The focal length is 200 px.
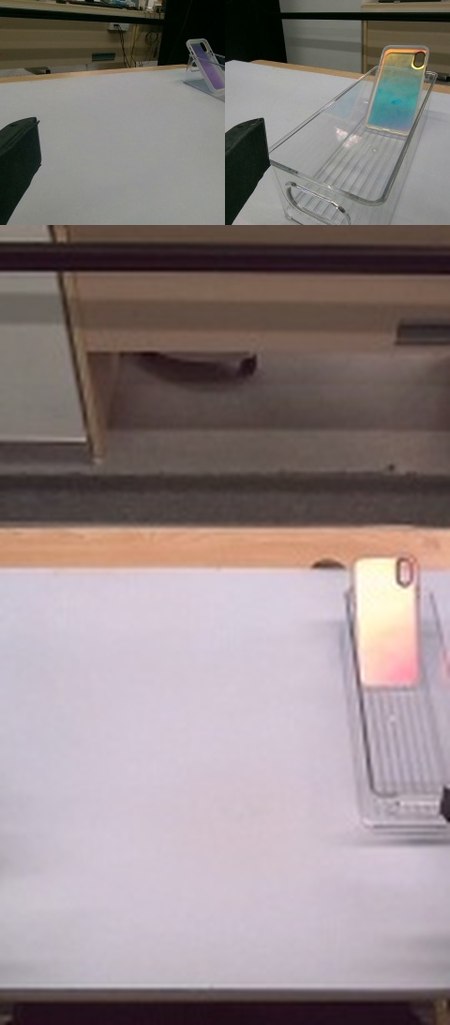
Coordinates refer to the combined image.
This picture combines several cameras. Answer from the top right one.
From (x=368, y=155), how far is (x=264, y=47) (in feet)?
5.177

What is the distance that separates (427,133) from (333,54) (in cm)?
147.2

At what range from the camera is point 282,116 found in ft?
1.163

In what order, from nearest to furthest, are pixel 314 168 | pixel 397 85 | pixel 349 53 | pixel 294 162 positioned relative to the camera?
pixel 294 162 < pixel 314 168 < pixel 397 85 < pixel 349 53

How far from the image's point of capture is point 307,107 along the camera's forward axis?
0.380 m

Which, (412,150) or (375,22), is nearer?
(412,150)

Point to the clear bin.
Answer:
[310, 141]

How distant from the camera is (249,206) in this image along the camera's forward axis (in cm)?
20.4

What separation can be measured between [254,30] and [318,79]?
126.6cm

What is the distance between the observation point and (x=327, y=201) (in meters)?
0.134

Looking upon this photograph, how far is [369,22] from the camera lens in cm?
143.2

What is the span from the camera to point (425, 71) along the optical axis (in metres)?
0.300

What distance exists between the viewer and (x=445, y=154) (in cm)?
24.9

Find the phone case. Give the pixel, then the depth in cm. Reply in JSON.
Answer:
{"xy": [397, 88], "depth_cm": 30.7}

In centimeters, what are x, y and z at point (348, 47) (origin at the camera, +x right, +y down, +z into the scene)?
(8.5, -50.3, 156.8)

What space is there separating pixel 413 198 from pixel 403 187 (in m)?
0.015

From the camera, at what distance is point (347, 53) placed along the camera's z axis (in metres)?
1.600

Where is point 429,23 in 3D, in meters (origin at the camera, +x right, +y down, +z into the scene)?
(0.575, -0.552, 1.240)

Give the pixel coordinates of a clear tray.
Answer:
(343, 155)

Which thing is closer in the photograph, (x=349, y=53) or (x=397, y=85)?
(x=397, y=85)
